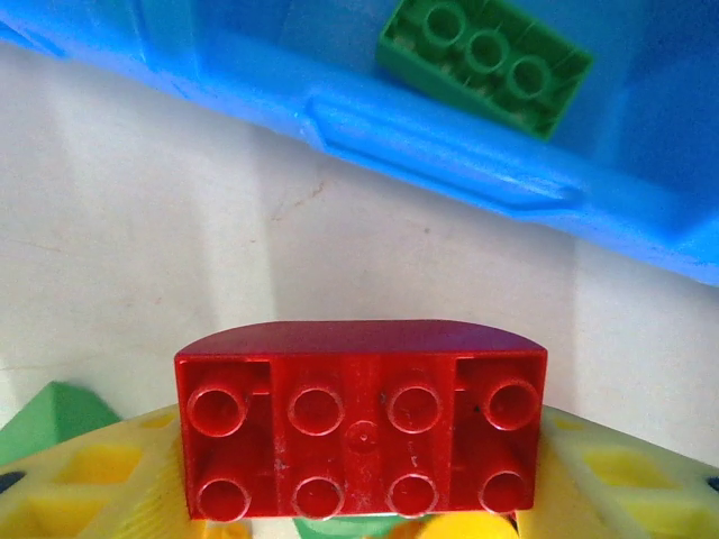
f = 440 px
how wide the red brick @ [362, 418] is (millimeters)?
35

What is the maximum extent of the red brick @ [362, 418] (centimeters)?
6.0

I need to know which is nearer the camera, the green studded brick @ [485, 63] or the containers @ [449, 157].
containers

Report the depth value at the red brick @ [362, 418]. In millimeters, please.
73

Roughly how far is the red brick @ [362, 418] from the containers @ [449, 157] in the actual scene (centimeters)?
7.1

